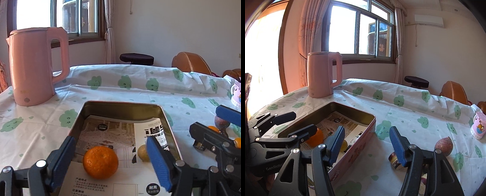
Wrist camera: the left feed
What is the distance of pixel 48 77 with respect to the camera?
1.038 ft

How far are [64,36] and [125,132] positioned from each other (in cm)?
29.4

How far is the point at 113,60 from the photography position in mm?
2386

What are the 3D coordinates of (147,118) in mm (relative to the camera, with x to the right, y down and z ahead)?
(57, 41, 257)

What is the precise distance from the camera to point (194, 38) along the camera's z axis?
197.7 cm

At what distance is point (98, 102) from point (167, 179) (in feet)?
0.654

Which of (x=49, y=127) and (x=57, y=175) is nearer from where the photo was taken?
(x=57, y=175)

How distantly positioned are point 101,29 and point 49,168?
2422 millimetres

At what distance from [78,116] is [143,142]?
11.9 cm

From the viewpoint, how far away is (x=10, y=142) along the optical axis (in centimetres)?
16.8

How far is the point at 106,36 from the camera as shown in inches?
84.59

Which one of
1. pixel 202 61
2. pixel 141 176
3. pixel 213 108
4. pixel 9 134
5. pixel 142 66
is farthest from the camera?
pixel 202 61

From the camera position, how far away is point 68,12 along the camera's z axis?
1.321 m

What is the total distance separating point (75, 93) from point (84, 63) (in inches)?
60.19

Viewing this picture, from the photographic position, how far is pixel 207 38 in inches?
73.40

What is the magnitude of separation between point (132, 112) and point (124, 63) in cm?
219.5

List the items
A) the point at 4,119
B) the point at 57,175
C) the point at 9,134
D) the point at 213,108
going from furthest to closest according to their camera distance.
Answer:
the point at 213,108
the point at 4,119
the point at 9,134
the point at 57,175

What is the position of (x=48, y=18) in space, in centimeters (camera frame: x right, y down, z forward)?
(-76.6, -89.4, 103.6)

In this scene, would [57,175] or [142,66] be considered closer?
[57,175]

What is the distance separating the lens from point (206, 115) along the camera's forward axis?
0.292 metres

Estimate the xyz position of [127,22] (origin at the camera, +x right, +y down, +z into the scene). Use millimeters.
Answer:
(160, -1502, 2224)

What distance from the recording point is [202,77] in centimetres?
44.6

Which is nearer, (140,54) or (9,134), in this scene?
(9,134)
